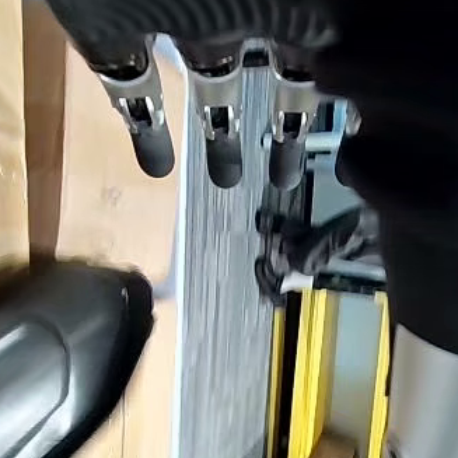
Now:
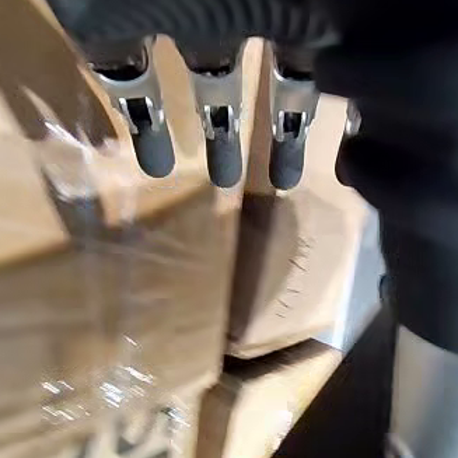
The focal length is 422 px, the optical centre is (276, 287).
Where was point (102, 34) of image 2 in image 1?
on the gripper
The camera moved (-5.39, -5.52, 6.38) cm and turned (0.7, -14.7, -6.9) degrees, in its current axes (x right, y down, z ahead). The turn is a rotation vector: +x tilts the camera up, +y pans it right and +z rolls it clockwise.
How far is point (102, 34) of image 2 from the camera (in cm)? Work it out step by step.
In image 1: it moves with the camera, so can't triangulate
Estimated depth ~ 8.5 cm
